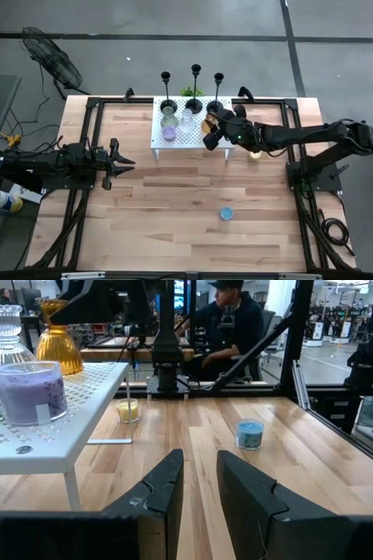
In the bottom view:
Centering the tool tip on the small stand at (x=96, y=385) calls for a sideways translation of 11 centimetres left.
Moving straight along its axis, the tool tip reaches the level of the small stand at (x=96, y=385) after 21 centimetres.
